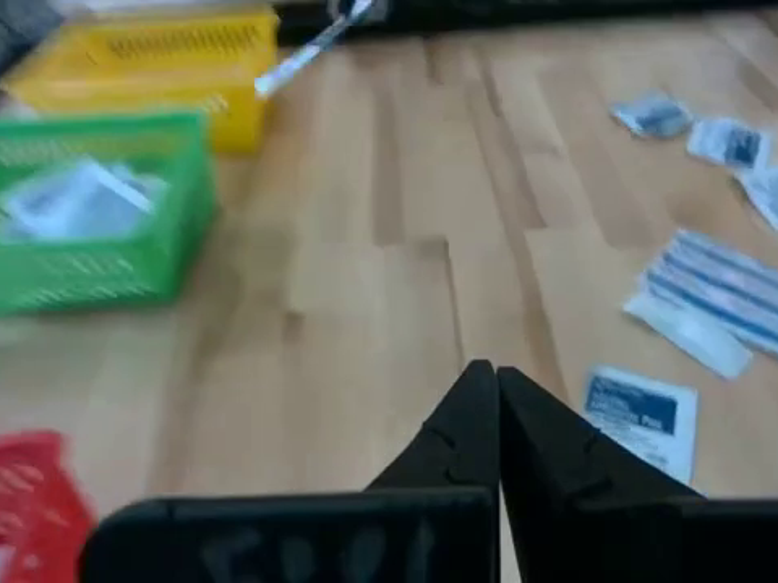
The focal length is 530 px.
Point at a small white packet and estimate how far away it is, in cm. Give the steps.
Position in the image: (728, 143)
Endpoints: (693, 131), (769, 156)
Apparent span = sqrt((769 - 693)**2 + (156 - 131)**2) = 80 px
Physical span ~ 5.0 cm
Depth = focal length * physical span / apparent span = 530 * 5.0 / 80 = 33.1 cm
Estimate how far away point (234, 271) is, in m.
0.290
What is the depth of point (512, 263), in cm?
28.6
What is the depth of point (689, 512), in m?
0.036
